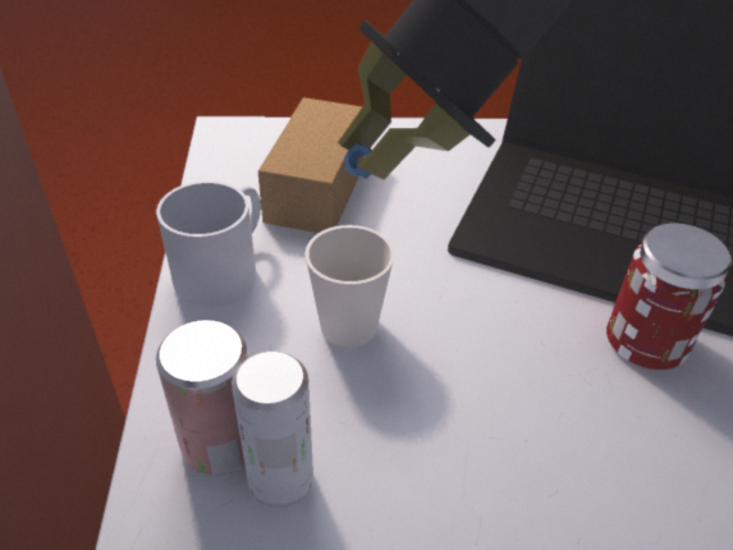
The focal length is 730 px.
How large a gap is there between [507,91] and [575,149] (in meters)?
1.894

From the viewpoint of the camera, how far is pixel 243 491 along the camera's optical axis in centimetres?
58.3

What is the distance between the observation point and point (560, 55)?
0.894 m

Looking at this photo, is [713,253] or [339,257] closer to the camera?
[713,253]

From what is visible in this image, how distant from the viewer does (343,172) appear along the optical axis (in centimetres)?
81.6

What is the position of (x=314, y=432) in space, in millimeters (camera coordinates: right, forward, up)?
(-46, 627, -138)

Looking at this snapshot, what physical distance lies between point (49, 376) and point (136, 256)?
0.947 m

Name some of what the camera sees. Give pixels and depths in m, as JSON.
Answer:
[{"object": "nut", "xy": [352, 160], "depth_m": 0.409}, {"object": "can", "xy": [275, 426], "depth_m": 0.497}, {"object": "jar", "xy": [668, 296], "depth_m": 0.622}, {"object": "laptop", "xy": [659, 141], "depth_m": 0.886}]

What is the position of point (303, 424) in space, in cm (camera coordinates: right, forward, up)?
(-4.5, 51.6, -10.7)

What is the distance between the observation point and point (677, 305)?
0.624m

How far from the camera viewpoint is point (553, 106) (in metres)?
0.917

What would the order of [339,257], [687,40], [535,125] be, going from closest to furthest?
[339,257] < [687,40] < [535,125]

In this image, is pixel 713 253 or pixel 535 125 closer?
pixel 713 253

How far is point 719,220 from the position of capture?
33.15 inches

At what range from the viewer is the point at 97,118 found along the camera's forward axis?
250.7 cm

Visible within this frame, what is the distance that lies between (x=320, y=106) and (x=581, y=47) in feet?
1.060

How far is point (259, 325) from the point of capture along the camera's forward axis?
719 millimetres

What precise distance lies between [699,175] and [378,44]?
2.062 feet
